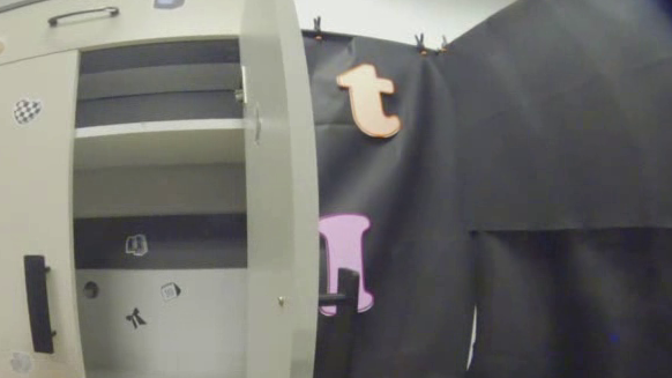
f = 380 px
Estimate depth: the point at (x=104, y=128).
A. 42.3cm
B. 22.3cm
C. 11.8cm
A
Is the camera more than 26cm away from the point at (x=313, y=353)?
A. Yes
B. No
B
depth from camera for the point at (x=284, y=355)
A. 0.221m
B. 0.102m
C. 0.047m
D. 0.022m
A
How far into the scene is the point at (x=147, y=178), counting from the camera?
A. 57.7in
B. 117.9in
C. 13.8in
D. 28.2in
D
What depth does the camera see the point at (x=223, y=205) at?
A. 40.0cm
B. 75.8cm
B
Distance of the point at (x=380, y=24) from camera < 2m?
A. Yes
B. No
A
